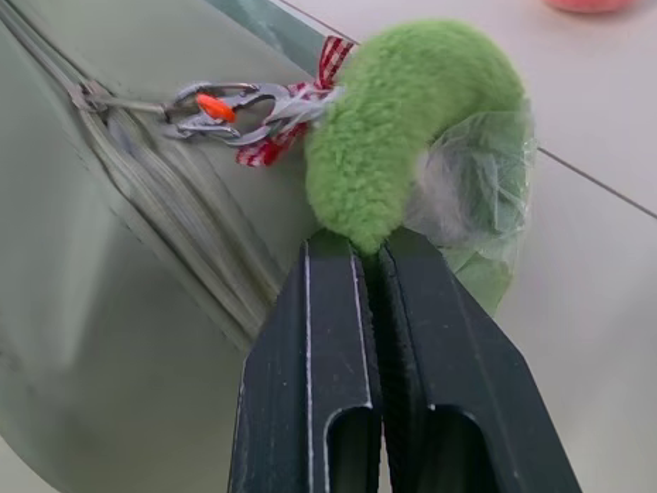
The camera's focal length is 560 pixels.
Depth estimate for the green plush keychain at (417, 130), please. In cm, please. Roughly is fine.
Approximately 9 cm

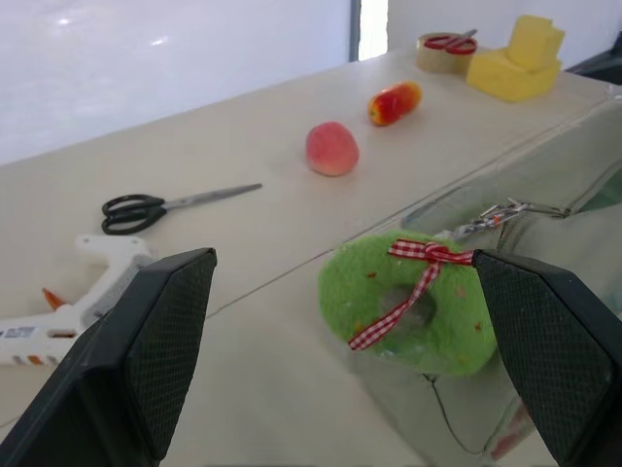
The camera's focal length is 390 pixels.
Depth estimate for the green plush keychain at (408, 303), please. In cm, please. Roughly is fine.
Approximately 15 cm

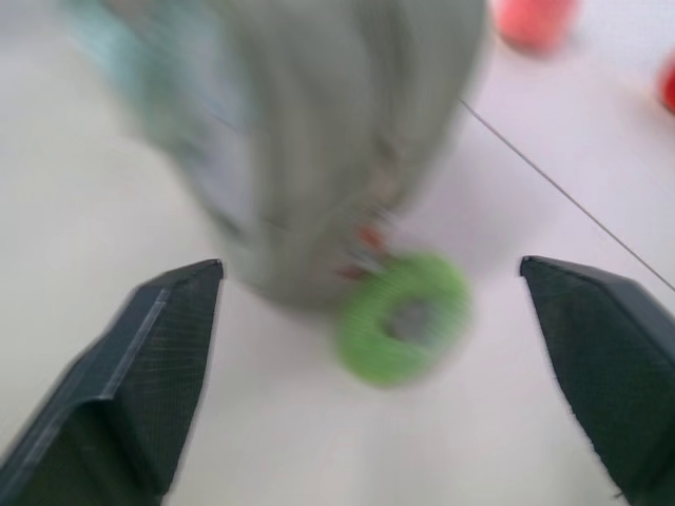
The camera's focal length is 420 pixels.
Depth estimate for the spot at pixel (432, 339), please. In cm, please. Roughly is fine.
Approximately 22 cm

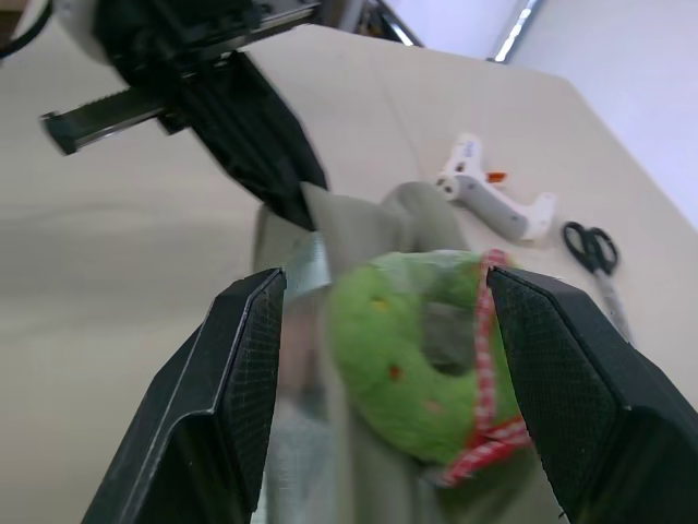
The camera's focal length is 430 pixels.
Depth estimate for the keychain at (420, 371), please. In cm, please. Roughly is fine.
Approximately 13 cm

